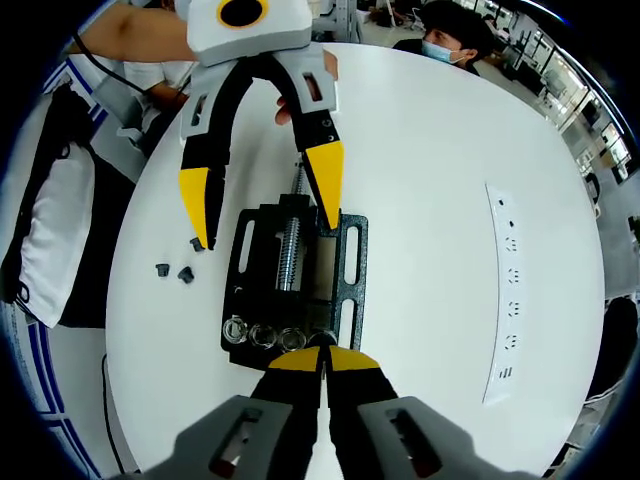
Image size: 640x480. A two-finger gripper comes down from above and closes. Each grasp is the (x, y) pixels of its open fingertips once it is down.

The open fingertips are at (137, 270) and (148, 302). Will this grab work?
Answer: No

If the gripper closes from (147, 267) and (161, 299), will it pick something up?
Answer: No

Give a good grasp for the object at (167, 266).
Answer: [[152, 272], [178, 268]]

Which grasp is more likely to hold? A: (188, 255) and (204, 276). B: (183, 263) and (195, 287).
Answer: B

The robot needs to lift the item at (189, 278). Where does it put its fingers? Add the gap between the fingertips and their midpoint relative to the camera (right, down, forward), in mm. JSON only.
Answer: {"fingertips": [[181, 266], [196, 286]], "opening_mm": 36, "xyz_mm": [-154, 33, 204]}

